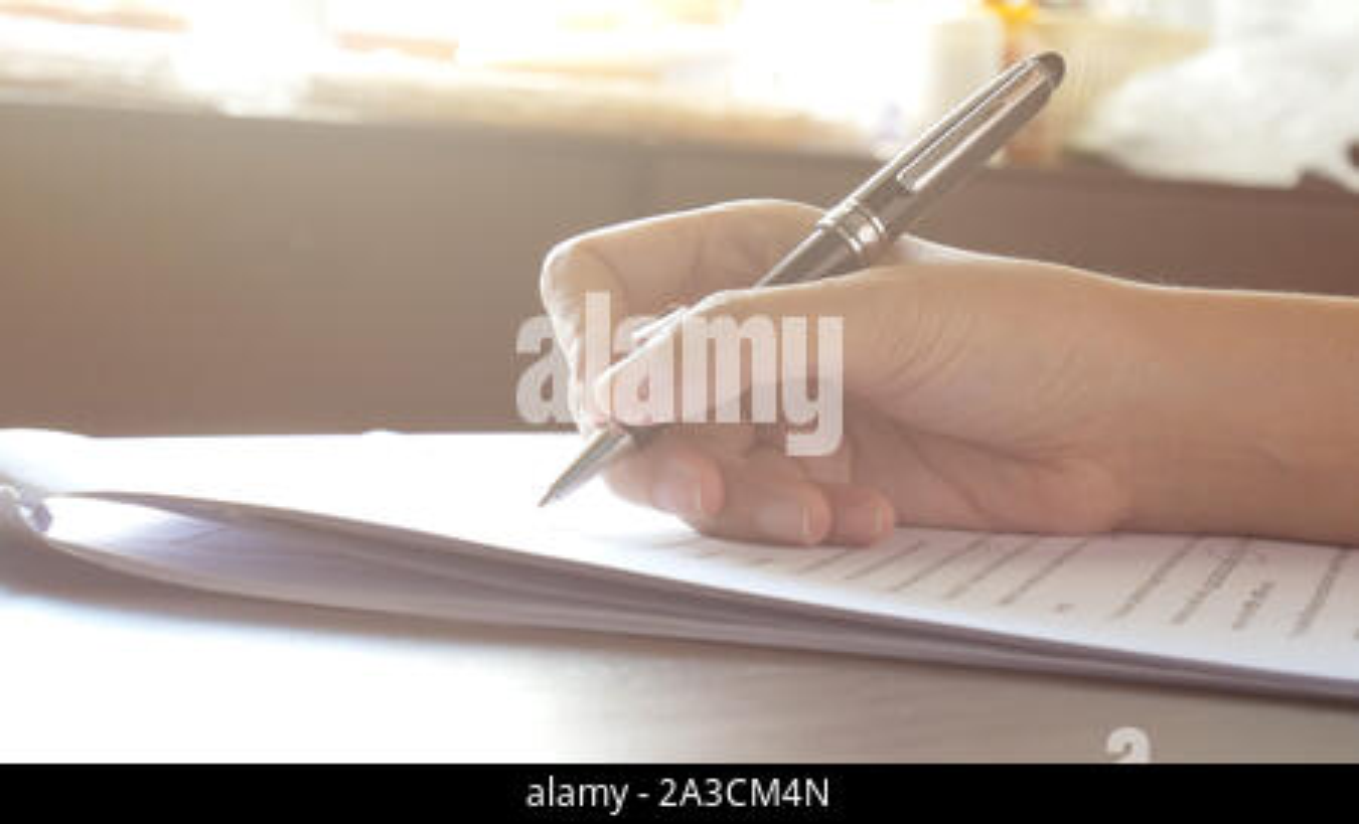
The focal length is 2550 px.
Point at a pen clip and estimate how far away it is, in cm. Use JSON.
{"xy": [967, 128], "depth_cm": 49.9}
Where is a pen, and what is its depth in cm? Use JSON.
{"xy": [877, 215], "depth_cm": 49.5}
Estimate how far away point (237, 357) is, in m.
0.730
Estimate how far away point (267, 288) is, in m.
0.731
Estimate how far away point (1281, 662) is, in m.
0.388
